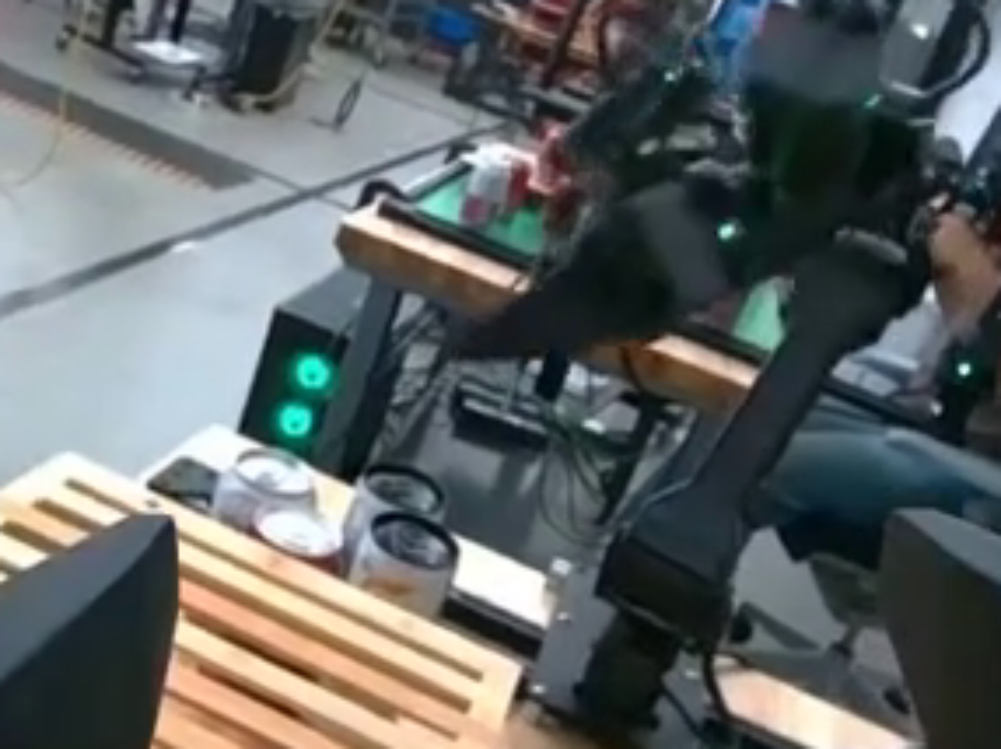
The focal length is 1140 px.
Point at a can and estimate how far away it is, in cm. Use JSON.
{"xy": [404, 565], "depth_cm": 63.9}
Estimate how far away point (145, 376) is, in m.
3.05
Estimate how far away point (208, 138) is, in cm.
523.9
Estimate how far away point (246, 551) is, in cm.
55.5
